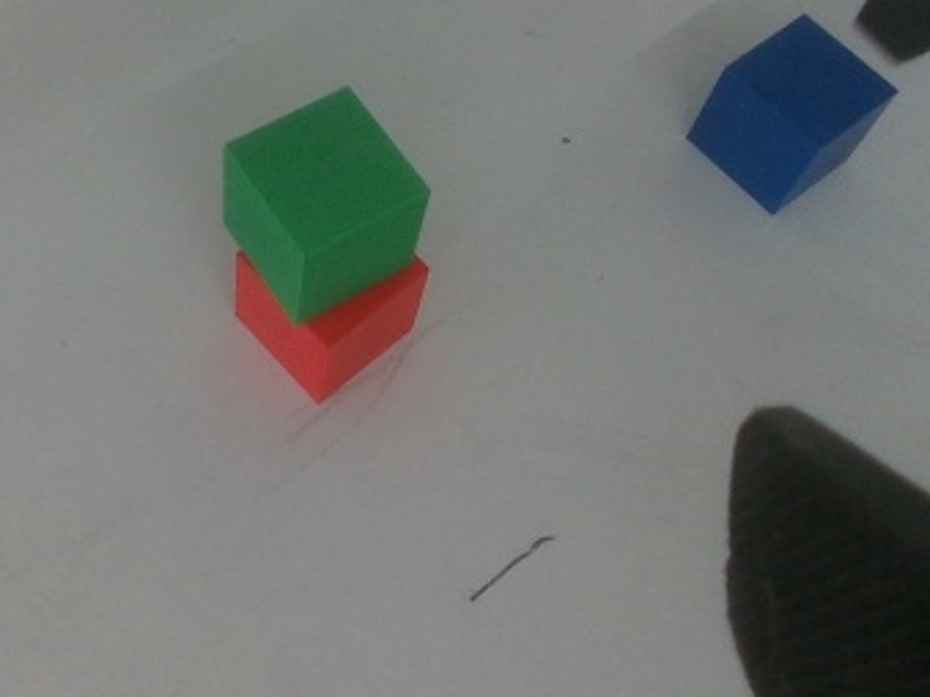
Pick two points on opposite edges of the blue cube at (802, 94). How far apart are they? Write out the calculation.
Actual span ≈ 6.7 cm
Edges: (731, 174), (843, 50)
Span in pixels = sqrt((843 - 731)^2 + (174 - 50)^2) = 167 px
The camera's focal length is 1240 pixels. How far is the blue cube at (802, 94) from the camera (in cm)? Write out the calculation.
Depth = focal length * actual span / span in pixels = 1240 * 6.7 / 167 = 49.7 cm
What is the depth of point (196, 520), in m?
0.447
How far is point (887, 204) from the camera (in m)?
0.532
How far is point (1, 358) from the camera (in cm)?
48.2
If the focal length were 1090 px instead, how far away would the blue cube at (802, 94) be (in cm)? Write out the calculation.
Depth = focal length * actual span / span in pixels = 1090 * 6.7 / 167 = 43.7 cm
